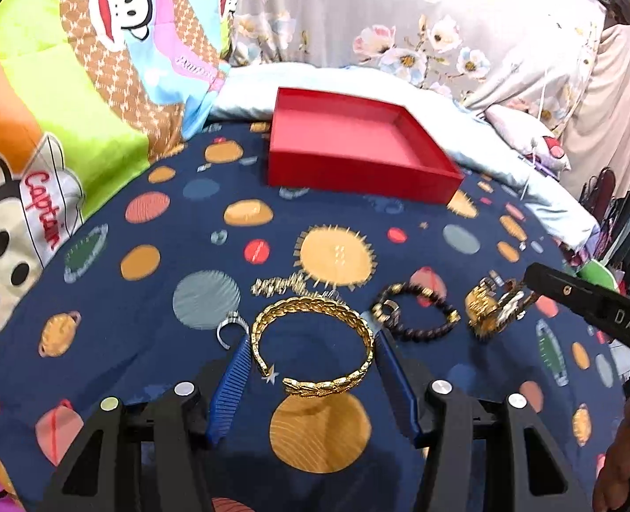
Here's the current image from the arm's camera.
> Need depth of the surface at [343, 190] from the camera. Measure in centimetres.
30 centimetres
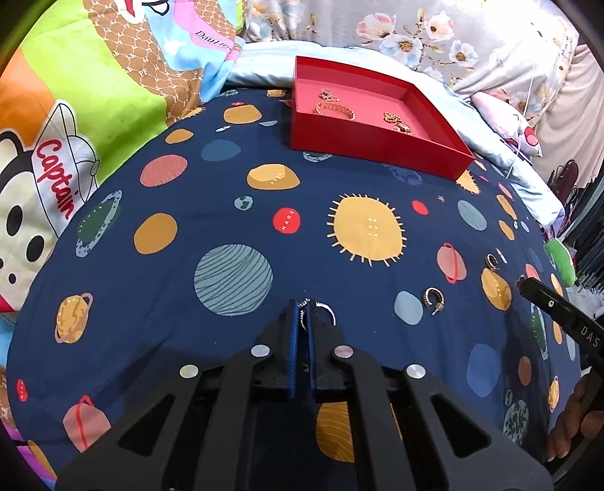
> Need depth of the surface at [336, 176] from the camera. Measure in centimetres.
21 centimetres
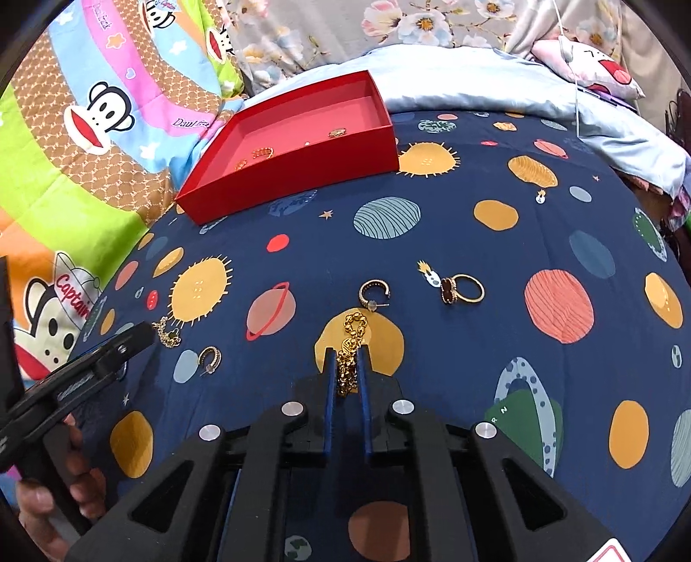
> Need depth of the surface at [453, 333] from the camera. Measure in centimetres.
12 centimetres
